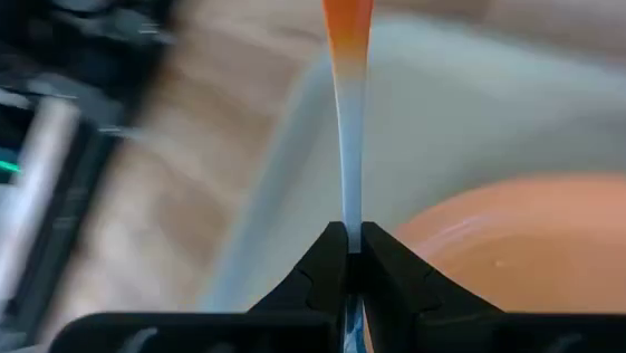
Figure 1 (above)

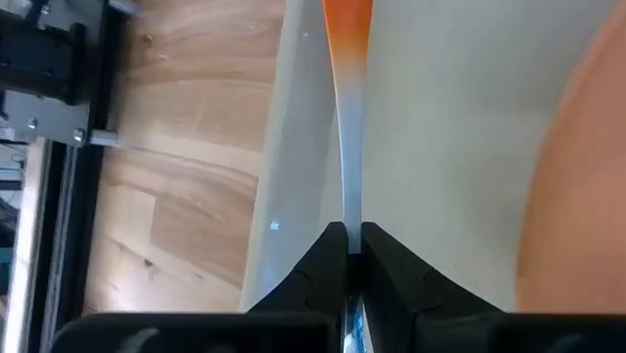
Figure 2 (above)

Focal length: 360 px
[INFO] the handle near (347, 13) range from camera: 0.09 meters
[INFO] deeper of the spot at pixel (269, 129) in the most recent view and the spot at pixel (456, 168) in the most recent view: The spot at pixel (269, 129) in the most recent view
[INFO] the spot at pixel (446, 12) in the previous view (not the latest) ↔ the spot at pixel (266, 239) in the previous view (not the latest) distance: 0.21 meters
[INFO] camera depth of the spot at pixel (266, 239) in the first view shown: 0.29 meters
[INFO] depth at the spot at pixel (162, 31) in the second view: 0.27 meters
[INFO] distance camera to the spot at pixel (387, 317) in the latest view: 0.07 meters
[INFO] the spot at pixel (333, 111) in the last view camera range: 0.18 meters
